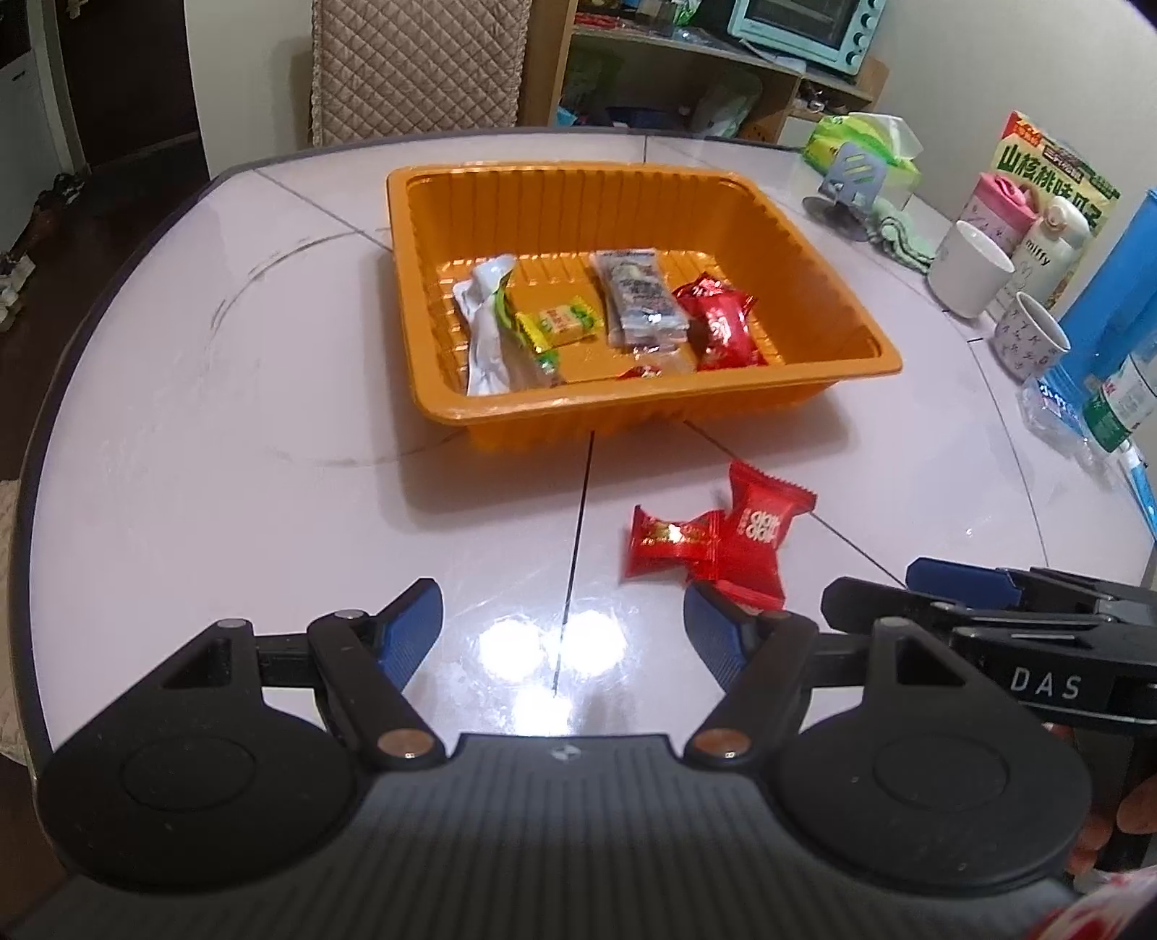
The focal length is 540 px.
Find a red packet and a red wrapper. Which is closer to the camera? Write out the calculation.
Red packet: at (656, 547), depth ≈ 24.1 cm
Red wrapper: at (721, 338), depth ≈ 31.4 cm
Comparison: 24.1 < 31.4
Closer to the camera: red packet
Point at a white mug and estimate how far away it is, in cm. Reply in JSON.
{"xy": [970, 269], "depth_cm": 42.0}
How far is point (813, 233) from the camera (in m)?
0.492
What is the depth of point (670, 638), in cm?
23.5
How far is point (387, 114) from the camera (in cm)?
89.0
